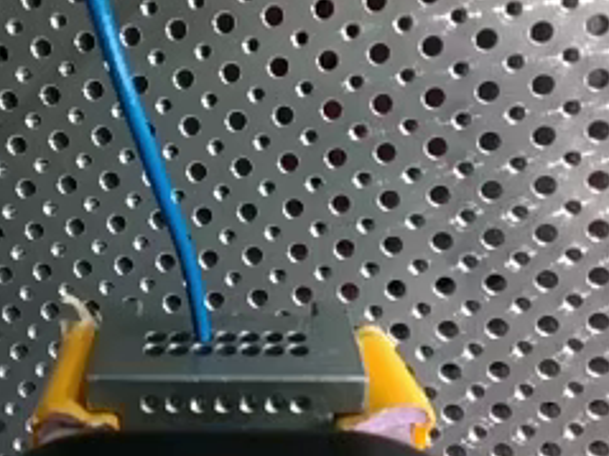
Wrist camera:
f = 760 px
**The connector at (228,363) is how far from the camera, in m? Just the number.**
0.117

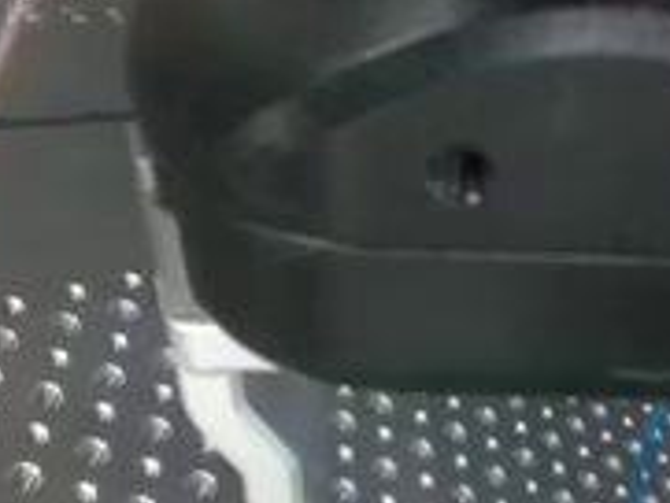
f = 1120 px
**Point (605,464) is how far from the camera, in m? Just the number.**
0.336

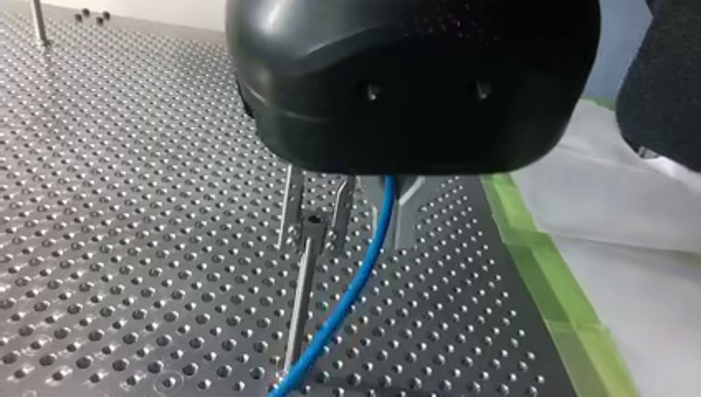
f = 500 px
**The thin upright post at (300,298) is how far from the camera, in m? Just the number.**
0.270

